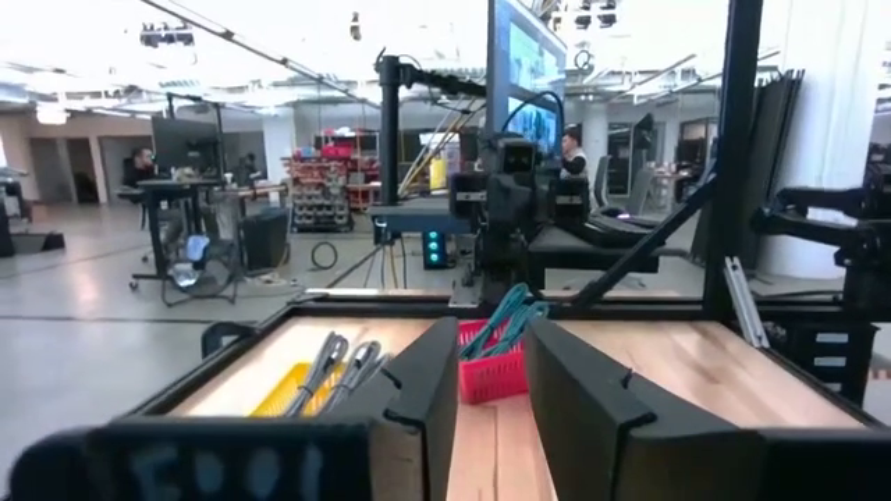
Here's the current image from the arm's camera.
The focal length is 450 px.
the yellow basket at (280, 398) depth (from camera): 44 cm
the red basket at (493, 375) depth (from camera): 53 cm
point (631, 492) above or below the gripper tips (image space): below
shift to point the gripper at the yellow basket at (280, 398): left 18 cm, down 23 cm
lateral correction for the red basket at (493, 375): right
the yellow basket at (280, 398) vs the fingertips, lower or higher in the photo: lower
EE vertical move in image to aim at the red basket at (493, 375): down
